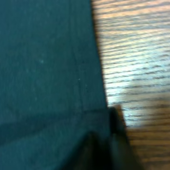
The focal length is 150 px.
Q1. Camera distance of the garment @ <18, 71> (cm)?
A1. That's 13.7 cm.

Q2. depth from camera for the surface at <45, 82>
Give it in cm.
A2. Roughly 12.7 cm from the viewpoint.

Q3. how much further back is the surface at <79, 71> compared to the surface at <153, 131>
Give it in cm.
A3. I'd say 2.0 cm.

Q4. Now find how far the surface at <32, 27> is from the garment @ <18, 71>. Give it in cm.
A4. Looks like 3.9 cm.

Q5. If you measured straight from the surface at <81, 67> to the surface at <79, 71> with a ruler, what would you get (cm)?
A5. My estimate is 0.4 cm.

